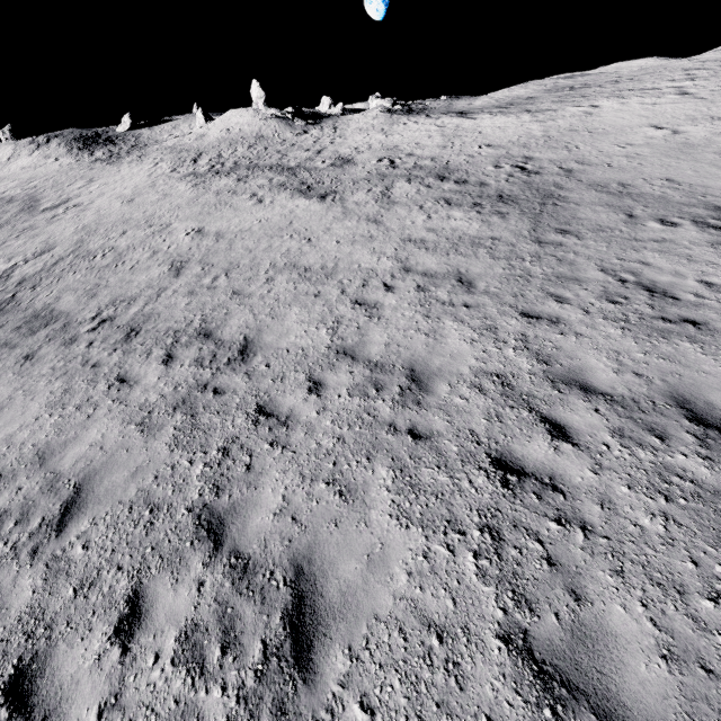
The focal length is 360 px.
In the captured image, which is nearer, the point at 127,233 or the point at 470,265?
the point at 470,265

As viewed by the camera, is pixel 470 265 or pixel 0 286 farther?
pixel 0 286

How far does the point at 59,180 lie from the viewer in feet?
123

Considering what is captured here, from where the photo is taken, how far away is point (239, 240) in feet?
49.1

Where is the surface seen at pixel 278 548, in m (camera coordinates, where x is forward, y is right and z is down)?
(4.38, -0.99, 2.28)

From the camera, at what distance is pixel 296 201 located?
17984mm

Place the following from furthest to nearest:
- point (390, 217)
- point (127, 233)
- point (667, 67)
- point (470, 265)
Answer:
point (667, 67) > point (127, 233) > point (390, 217) > point (470, 265)

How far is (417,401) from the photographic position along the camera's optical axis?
6145 mm

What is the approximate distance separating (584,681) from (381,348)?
564 centimetres

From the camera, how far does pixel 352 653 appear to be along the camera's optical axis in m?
3.41

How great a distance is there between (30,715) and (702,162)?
22.2 metres

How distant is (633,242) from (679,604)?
950cm

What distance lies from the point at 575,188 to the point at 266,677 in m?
16.6

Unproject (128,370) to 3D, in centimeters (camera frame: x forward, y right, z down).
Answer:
(848, -545, 23)

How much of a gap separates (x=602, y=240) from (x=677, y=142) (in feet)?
37.4

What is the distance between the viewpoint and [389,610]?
3.66m

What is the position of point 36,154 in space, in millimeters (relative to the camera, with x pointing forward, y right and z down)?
(51344, -46129, -29282)

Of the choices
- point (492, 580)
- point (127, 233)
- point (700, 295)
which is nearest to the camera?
point (492, 580)

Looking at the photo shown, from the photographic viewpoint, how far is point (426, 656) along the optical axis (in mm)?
3311

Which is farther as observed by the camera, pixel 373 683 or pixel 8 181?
pixel 8 181

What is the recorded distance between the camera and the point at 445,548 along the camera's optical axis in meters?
4.08

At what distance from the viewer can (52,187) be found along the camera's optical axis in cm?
3538

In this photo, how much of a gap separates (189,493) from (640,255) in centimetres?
1139
